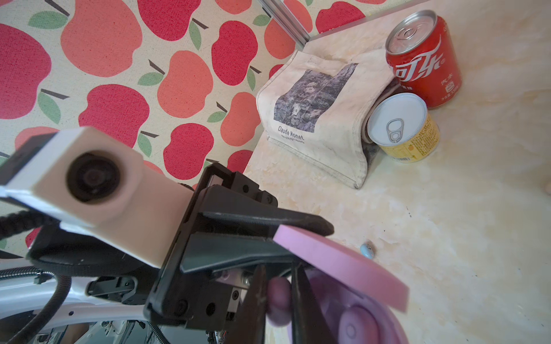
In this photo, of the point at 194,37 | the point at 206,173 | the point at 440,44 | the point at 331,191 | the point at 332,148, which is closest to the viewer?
the point at 206,173

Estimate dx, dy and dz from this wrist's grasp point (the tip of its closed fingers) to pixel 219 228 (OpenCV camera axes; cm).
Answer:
(-3.6, -1.4, 2.4)

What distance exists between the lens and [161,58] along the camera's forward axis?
1.794 feet

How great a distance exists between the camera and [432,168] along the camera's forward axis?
26.7 cm

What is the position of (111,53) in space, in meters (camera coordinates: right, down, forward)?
(-0.425, -0.268, 0.493)

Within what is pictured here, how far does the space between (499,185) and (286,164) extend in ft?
1.251

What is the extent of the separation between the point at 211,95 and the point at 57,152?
62.9cm

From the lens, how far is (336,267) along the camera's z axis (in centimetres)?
6.8

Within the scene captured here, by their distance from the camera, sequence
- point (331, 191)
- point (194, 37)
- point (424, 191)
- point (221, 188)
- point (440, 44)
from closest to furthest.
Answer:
point (221, 188) < point (440, 44) < point (424, 191) < point (331, 191) < point (194, 37)

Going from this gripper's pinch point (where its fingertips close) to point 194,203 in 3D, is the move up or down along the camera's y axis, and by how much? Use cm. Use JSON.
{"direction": "up", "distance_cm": 2.7}

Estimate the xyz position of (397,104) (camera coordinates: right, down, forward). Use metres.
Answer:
(0.170, -0.081, 0.272)

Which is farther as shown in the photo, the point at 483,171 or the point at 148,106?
the point at 148,106

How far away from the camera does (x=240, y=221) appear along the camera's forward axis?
0.350 feet

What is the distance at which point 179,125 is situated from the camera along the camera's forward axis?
24.24 inches

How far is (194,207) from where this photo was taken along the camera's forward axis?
0.410ft

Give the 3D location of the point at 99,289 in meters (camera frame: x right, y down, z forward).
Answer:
(-0.173, 0.112, 0.187)

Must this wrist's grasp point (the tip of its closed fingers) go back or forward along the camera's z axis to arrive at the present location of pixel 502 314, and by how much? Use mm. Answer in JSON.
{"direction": "forward", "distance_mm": 88}

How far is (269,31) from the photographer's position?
67.8 centimetres

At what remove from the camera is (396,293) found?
6.0cm

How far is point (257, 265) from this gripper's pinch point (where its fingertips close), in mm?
12

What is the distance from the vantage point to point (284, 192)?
485 millimetres

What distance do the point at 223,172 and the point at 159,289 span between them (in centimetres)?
7.7

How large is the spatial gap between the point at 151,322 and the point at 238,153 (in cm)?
65.4

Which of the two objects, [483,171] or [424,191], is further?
[424,191]

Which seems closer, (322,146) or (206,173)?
(206,173)

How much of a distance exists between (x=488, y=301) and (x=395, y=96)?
9.25 inches

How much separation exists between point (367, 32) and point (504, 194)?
417mm
